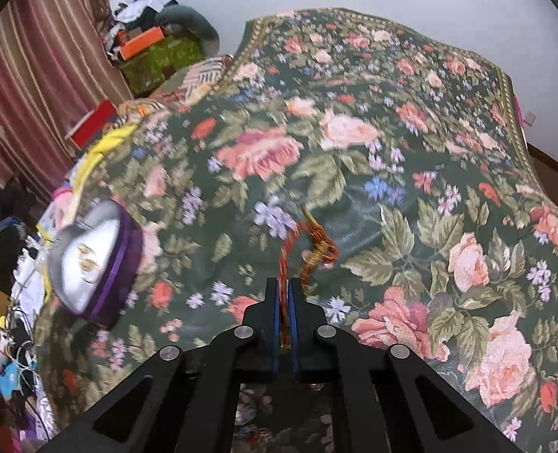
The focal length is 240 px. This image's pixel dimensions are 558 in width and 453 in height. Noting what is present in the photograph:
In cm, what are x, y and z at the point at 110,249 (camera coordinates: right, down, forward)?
(-11.9, 1.6, 13.6)

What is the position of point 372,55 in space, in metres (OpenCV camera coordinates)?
(0.205, -0.377, 0.388)

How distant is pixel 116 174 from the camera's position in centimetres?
22.4

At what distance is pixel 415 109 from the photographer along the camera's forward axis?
9.60 inches

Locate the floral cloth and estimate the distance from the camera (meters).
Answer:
(420, 220), 0.124 meters

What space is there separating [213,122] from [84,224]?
157 millimetres

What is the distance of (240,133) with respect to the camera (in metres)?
0.18

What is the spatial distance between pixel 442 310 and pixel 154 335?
18.2cm

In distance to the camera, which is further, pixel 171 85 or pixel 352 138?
pixel 171 85

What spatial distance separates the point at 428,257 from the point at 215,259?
0.440 ft

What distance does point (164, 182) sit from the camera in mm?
196

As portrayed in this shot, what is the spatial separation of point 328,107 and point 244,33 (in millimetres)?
485

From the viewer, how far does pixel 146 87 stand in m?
1.20

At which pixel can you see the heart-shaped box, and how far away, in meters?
(122,258), 0.144 meters

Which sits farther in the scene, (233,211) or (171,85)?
(171,85)

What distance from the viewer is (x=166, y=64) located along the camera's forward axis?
106.7 centimetres

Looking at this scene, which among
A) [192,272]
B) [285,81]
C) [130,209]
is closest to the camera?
[192,272]

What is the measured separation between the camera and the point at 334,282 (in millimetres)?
130

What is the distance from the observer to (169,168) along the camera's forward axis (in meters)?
0.20
